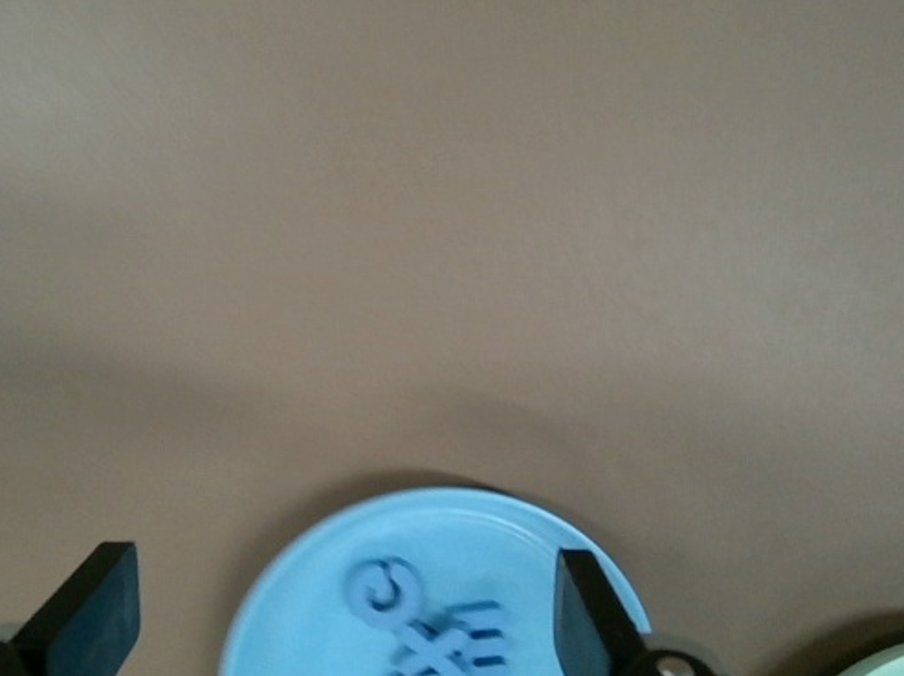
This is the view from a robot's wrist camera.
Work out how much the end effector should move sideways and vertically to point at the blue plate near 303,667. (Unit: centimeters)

Slide 3.2 cm left and 11.8 cm down.

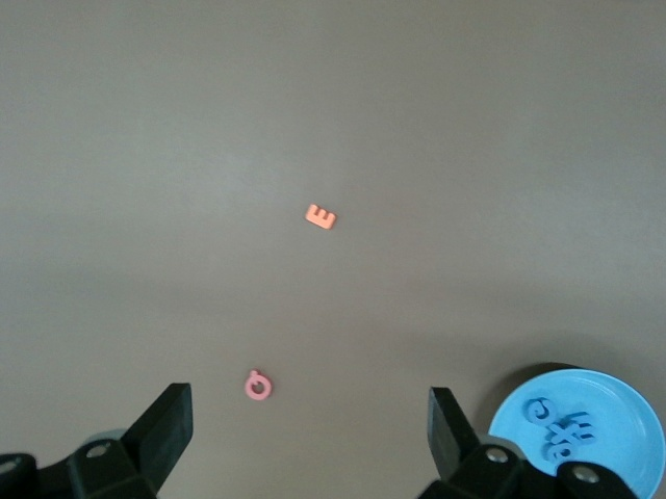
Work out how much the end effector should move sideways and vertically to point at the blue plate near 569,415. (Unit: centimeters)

Slide 29.0 cm right and 15.9 cm down.

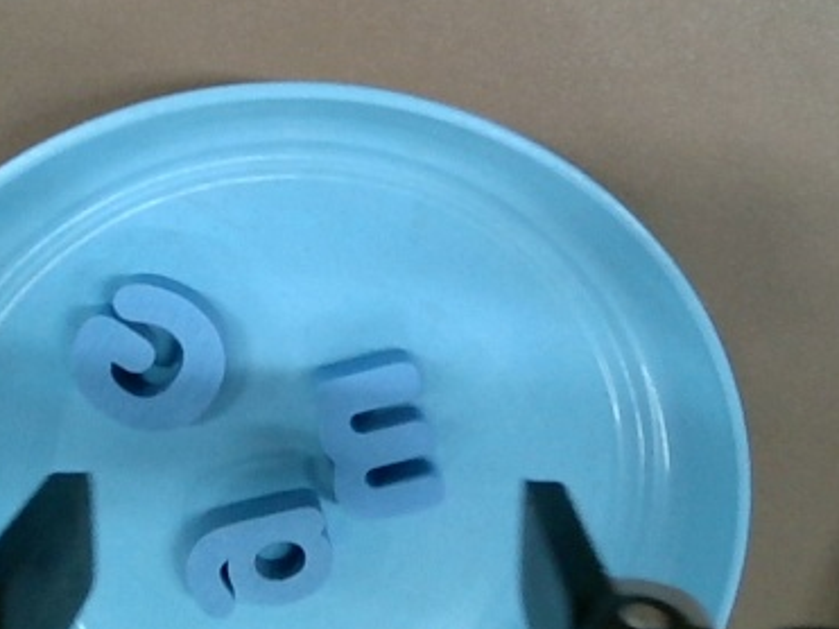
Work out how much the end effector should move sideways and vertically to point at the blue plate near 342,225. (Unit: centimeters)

Slide 0.6 cm right and 5.5 cm up.

